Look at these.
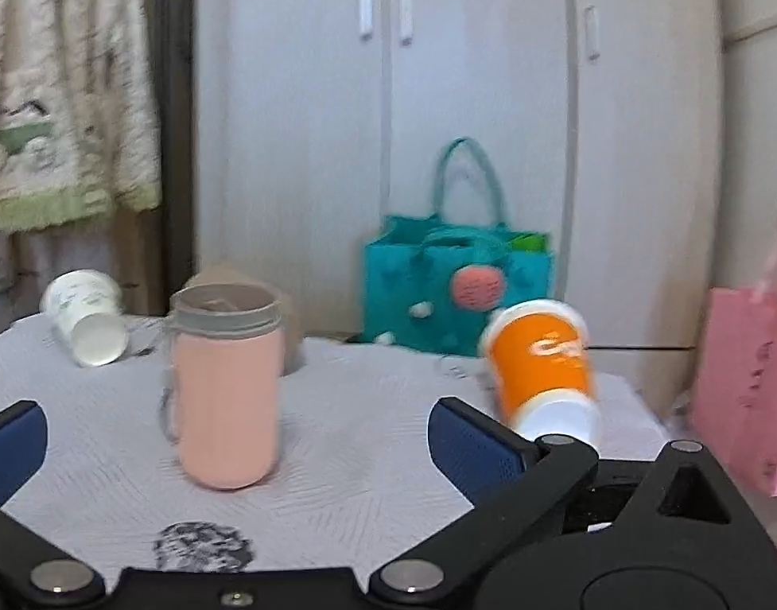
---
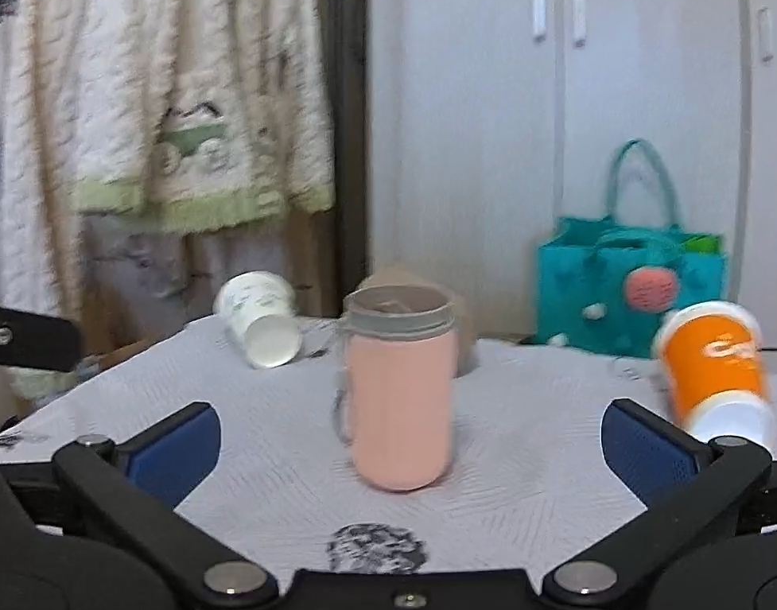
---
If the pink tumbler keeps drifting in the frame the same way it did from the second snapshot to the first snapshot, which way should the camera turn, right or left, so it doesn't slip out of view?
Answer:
left
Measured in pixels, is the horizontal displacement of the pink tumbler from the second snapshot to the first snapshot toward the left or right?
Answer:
left
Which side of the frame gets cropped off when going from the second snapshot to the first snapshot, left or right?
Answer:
left
